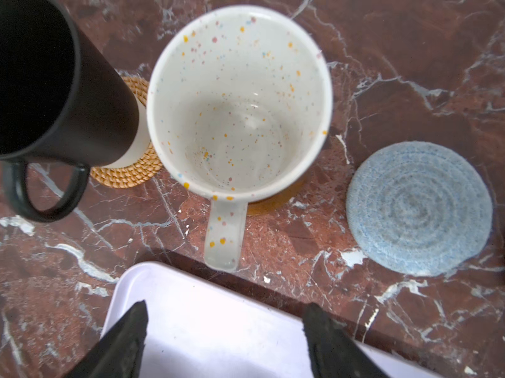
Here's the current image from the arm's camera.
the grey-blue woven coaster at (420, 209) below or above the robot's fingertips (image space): Above.
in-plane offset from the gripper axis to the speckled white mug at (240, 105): 2 cm right, 7 cm up.
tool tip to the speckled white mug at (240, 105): 15 cm.
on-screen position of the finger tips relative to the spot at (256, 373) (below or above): Above.
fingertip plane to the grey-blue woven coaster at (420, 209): 9 cm.
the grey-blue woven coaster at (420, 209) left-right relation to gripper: Right.
